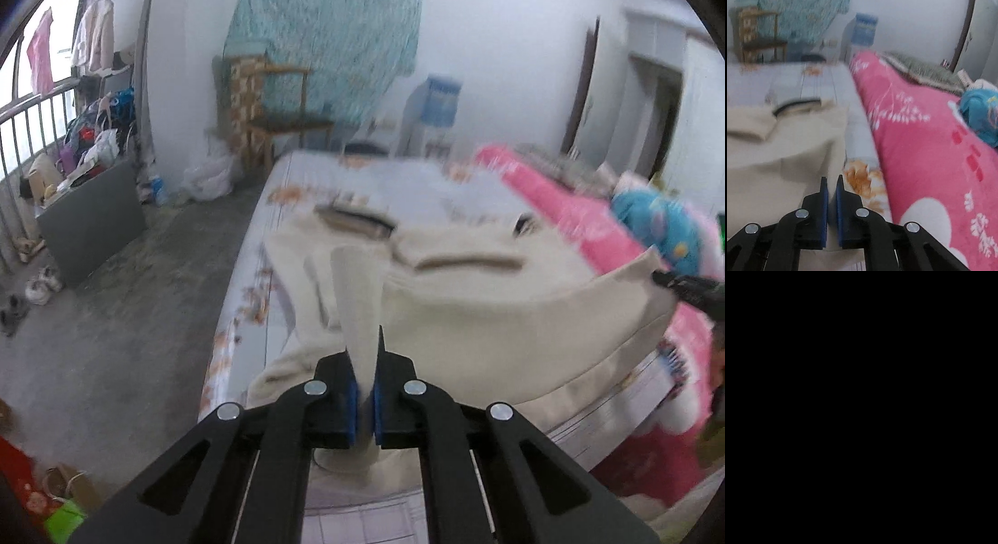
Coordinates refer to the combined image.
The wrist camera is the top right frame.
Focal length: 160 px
Relative to the camera, the point at x=769, y=51 is deeper than the point at x=935, y=137 by 1.16 m.
Relative to the camera, the point at x=915, y=24 is deeper than the point at x=901, y=75 by 1.06 m.
Relative to the camera, the point at x=944, y=41 is deeper than the point at x=880, y=16 by 0.28 m.
Relative to the camera, the point at x=908, y=23 is deeper than the bed near x=821, y=83 by 1.18 m.
The distance of the bed near x=821, y=83 from the point at x=915, y=24 is about 1.94 m.
From the point at x=908, y=23 to the point at x=944, y=41 it is 0.62 m.
From the point at x=935, y=137 to the point at x=880, y=16 it is 1.88 m.
